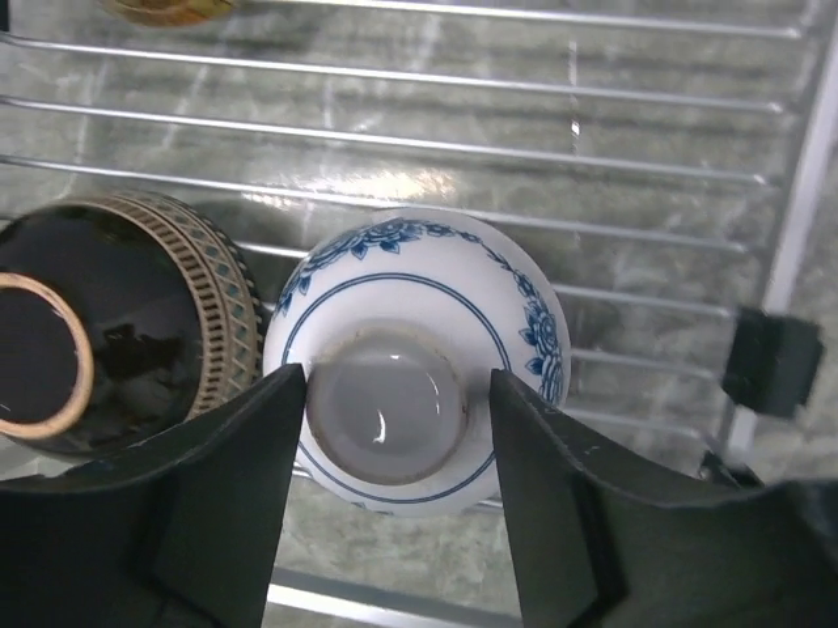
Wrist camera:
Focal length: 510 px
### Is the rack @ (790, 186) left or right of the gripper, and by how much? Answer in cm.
right: 11.9 cm

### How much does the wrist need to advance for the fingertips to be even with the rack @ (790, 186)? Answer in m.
about 0.050 m

